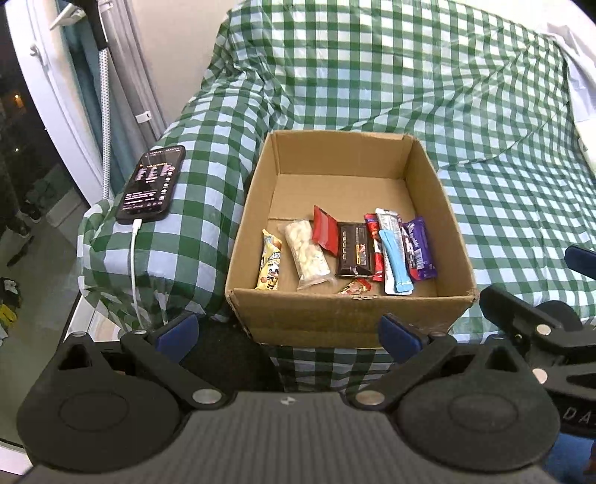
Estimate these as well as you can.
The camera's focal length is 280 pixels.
what is distance of the small red sweet at pixel (x=356, y=287) to the camera
Answer: 386 millimeters
Estimate how far point (x=270, y=139) lies from the small red sweet at pixel (x=356, y=287) in the physical scene.
Answer: 320 millimeters
is the blue-and-white sachet at pixel (x=396, y=261) further away than 200 millimeters from cam
Yes or no?
Answer: Yes
Compute the norm of the vector from the checked cover at pixel (x=503, y=208) to the purple bar at pixel (x=420, y=248).
Answer: 330 millimeters
How far apart, point to point, are the yellow bar at pixel (x=269, y=265) and point (x=436, y=44)?
Answer: 767 millimeters
Depth of the red packet at pixel (x=325, y=231) from the viewer?
Answer: 425 millimeters
How far does the camera sit from the purple bar at pixel (x=420, y=248)?
Answer: 399 millimeters
